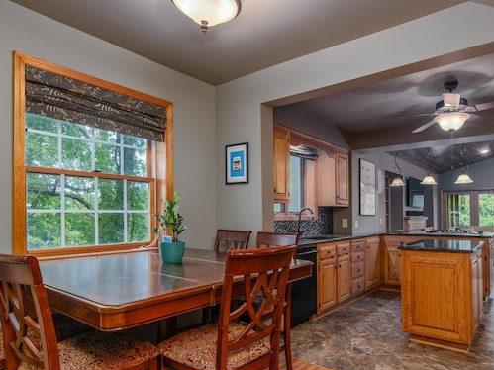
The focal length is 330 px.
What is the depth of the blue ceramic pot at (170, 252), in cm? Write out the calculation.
Opposite edges: (159, 251), (184, 251)
Actual size ~ 16.8 cm
Size in pixels = 184 - 159 = 25 px
Distance = focal length * actual size / size in pixels = 330 * 16.8 / 25 = 221.8 cm
